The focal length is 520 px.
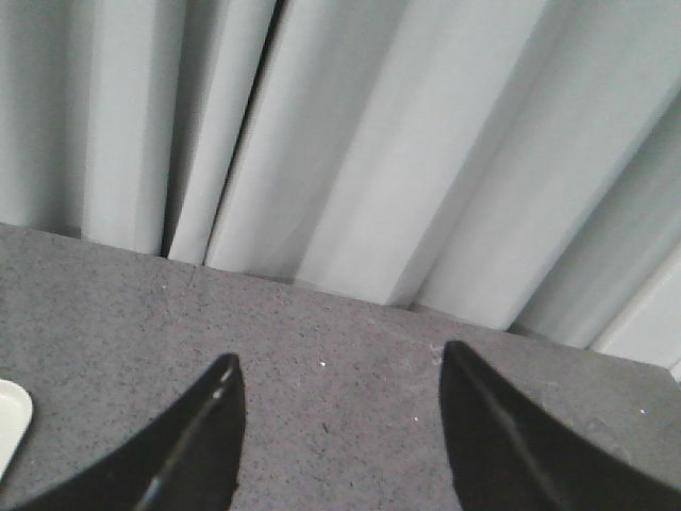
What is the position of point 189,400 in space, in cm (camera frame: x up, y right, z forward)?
(-2.7, -2.5, 8.9)

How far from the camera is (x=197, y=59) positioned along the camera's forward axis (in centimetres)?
52.1

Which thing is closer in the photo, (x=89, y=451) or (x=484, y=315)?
(x=89, y=451)

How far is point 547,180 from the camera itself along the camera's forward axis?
598 millimetres

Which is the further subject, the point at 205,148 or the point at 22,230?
the point at 22,230

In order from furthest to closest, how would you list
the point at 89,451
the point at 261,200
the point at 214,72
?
1. the point at 261,200
2. the point at 214,72
3. the point at 89,451

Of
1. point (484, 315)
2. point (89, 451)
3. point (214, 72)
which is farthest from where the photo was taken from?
point (484, 315)

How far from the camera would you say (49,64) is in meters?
0.516

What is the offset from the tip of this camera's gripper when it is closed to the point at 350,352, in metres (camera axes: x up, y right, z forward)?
(-0.094, 0.012, 0.483)

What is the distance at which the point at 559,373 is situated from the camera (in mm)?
680

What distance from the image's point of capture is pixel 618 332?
0.708 meters

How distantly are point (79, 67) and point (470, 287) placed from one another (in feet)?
1.717

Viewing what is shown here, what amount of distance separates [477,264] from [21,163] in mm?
540

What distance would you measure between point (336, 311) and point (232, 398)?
21.70 inches

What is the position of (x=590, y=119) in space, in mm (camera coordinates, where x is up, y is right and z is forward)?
(129, 265, 555)

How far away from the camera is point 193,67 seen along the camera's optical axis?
20.69 inches

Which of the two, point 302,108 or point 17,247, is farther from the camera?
point 17,247

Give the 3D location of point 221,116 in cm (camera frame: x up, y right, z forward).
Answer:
(12.7, -11.6, 52.6)

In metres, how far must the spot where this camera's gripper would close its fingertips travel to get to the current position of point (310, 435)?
0.417

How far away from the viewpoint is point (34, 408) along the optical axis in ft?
1.464

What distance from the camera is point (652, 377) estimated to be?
0.729 metres

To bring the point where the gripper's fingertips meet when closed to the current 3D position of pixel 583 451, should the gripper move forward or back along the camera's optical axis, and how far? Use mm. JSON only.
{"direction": "back", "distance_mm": 45}

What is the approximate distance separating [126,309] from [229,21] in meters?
0.306

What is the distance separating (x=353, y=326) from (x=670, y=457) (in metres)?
0.402

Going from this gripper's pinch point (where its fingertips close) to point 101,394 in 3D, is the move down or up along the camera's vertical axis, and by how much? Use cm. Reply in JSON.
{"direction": "down", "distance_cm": 10.3}

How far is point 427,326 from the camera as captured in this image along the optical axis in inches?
26.55

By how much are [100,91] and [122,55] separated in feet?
0.162
